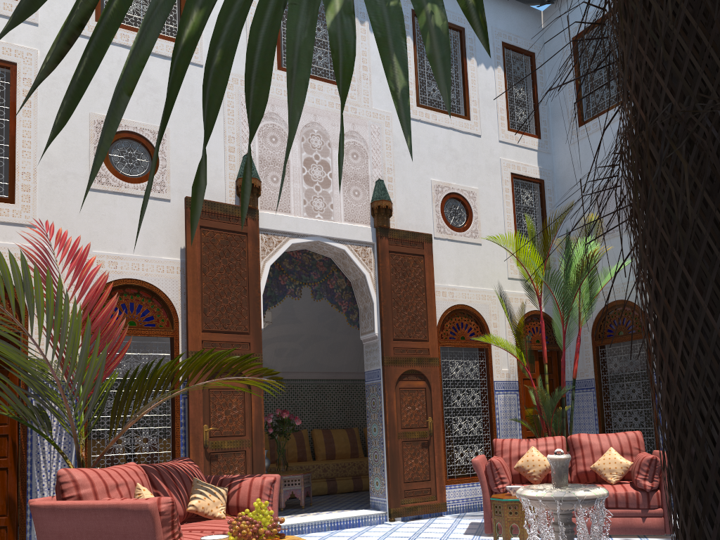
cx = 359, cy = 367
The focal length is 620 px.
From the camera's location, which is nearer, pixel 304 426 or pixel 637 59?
pixel 637 59

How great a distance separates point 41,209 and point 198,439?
185 centimetres

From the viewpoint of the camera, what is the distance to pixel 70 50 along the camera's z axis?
4.29 meters

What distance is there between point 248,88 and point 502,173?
5.22 meters

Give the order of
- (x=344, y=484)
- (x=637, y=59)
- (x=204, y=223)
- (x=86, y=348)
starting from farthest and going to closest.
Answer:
(x=344, y=484) > (x=204, y=223) > (x=86, y=348) > (x=637, y=59)

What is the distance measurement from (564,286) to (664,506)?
187cm

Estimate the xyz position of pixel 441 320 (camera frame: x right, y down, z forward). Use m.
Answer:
(0.74, -0.43, 5.63)

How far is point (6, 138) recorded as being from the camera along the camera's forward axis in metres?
6.12

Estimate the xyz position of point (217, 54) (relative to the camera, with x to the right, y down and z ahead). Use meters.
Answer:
(-0.32, -0.69, 1.37)

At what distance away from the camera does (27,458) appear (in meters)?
3.90

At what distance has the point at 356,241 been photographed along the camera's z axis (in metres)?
5.27

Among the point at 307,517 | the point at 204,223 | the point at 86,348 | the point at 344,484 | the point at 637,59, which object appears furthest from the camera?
the point at 344,484

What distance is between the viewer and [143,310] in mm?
4365

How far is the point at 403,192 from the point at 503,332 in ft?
5.41

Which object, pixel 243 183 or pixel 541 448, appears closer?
pixel 243 183

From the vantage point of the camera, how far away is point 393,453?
5.15 meters

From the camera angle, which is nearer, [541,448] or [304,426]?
[541,448]

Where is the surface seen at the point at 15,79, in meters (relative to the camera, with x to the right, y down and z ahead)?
(-2.30, -1.91, 4.10)

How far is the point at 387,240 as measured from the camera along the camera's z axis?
5.35 meters

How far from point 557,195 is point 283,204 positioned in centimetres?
319

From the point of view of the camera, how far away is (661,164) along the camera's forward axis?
44cm

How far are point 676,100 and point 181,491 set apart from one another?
3.29 metres

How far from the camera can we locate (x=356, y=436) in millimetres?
7460
